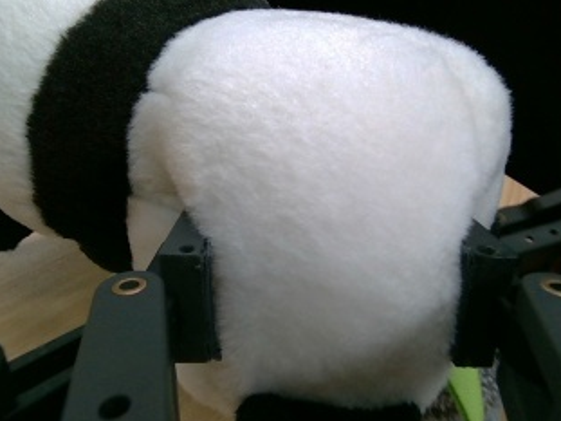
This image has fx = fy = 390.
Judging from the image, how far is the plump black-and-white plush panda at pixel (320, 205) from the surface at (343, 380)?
Just about 3.5 cm.
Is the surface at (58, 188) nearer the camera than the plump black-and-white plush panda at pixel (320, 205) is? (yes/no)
no
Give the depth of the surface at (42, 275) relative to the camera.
The depth is 20.8 cm.
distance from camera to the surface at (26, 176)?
Depth: 11.6 cm.
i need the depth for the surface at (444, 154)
It's about 7.9 cm away.
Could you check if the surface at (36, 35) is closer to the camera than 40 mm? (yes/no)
no
